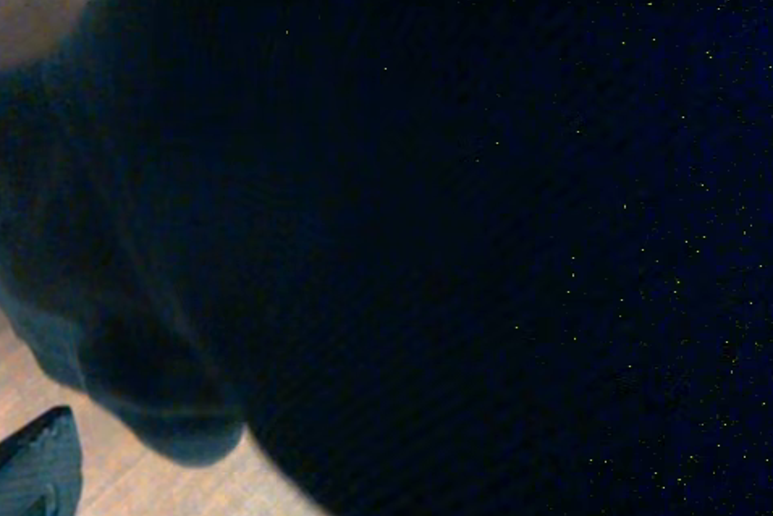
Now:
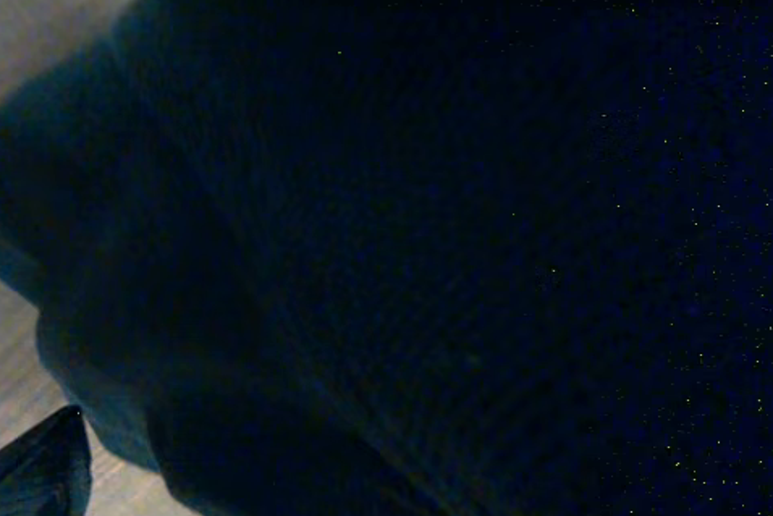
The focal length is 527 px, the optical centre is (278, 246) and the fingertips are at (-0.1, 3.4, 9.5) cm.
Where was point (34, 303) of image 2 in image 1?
out of view
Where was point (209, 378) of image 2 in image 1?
[118, 301]
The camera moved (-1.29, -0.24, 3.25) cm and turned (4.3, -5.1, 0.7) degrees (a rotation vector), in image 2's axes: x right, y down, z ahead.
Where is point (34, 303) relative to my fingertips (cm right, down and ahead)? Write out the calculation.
Match in image 1: out of view, so can't triangulate
Estimated depth ≈ 17.4 cm
Right of the camera = (x − centre x) × depth ÷ focal length = (34 − 278) × 17.4 ÷ 527 = -8.1 cm
Down from the camera = (y − centre y) × depth ÷ focal length = (303 − 246) × 17.4 ÷ 527 = 1.9 cm
From the fingertips = (right, down, depth) − fingertips = (-8.1, 1.9, 17.4) − (-0.1, 3.4, 9.5) = (-8.0, -1.5, 7.9) cm
If I closed now, would that point be between the fingertips? no
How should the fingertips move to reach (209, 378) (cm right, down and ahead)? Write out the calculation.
Match in image 1: (118, 301)
Lens distortion: small
Without the rotation = (118, 301) rotated by (-4.3, 5.1, -0.7) degrees = (168, 341)
Shift in x = 168 − 209 = -41 px
Pixels from centre = 168 − 278 = -110 px
Depth = (focal length × move right − pixels from centre × move ahead) ÷ shift = (527 × (-1.29) − (-110) × 3.25) ÷ (-41) = (-679.83 − (-357.5)) ÷ (-41) = -322.33 ÷ (-41) = 7.9 cm
Right of the camera = (x − centre x) × depth ÷ focal length = (209 − 278) × 7.9 ÷ 527 = -1.0 cm
Down from the camera = (y − centre y) × depth ÷ focal length = (378 − 246) × 7.9 ÷ 527 = 2.0 cm
From the fingertips = (right, down, depth) − fingertips = (-1.0, 2.0, 7.9) − (-0.1, 3.4, 9.5) = (-0.9, -1.4, -1.6) cm
If I closed now, would that point be between the fingertips? no
